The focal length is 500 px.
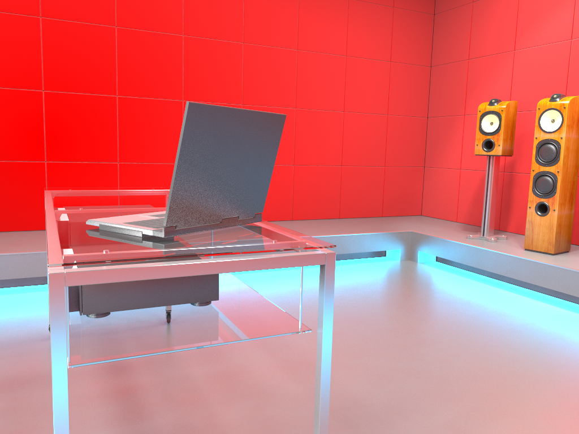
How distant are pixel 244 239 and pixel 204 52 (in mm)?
3272

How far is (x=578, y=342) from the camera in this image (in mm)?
2434

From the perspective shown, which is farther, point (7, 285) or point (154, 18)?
point (154, 18)

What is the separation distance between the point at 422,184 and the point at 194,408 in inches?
156

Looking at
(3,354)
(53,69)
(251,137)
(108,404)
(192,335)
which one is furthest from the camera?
(53,69)

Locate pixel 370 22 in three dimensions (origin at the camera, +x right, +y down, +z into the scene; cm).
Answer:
(75, -180, 464)

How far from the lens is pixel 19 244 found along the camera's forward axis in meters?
3.14

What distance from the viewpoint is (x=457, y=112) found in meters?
4.71

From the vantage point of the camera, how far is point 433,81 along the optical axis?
4988mm

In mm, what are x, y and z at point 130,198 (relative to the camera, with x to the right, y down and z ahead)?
(-596, -71, 1886)

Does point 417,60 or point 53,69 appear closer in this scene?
point 53,69

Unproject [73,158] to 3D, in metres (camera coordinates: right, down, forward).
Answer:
(-1.59, -0.43, 3.69)

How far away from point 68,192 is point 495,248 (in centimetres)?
277

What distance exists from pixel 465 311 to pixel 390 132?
245 cm

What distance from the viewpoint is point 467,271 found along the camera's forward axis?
3852mm

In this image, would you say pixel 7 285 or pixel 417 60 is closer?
pixel 7 285

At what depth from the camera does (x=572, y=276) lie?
2.90 meters

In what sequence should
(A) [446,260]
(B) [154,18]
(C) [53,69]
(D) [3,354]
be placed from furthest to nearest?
(A) [446,260] > (B) [154,18] > (C) [53,69] > (D) [3,354]

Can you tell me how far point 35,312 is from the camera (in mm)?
2633

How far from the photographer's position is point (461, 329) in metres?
2.58

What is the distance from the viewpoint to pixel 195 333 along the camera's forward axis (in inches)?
43.6

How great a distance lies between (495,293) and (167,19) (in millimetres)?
3099

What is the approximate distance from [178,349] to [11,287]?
253 cm
